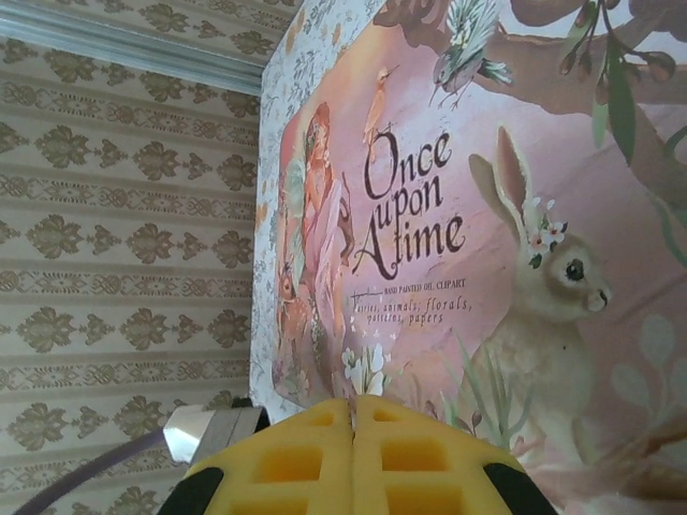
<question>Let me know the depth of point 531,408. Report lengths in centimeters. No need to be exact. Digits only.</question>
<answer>10</answer>
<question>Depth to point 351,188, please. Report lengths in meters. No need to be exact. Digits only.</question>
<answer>0.19</answer>
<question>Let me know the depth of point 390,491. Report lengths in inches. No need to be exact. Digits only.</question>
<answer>2</answer>
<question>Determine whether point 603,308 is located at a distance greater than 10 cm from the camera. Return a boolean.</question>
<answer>false</answer>
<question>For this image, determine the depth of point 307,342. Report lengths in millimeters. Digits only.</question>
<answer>225</answer>
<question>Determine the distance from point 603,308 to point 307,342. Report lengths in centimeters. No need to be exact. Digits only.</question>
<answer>16</answer>
